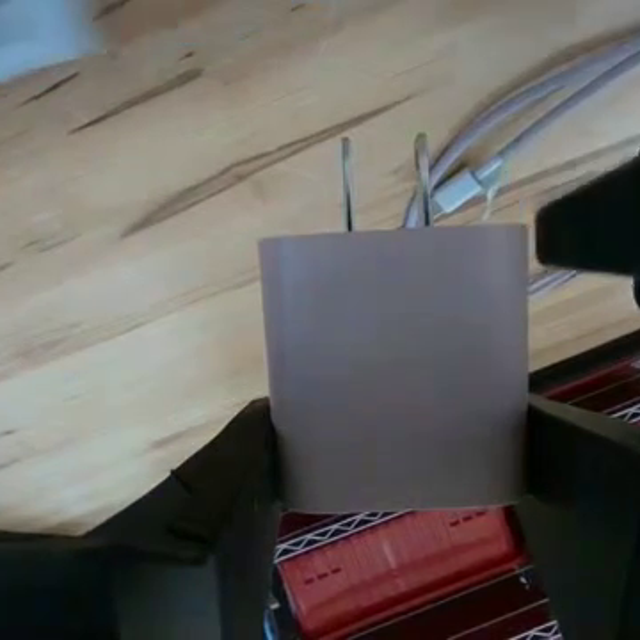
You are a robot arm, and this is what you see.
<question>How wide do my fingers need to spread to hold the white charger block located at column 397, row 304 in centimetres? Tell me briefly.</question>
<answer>Looks like 3.8 cm.</answer>
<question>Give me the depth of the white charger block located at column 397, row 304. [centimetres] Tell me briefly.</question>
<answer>Around 8.3 cm.</answer>
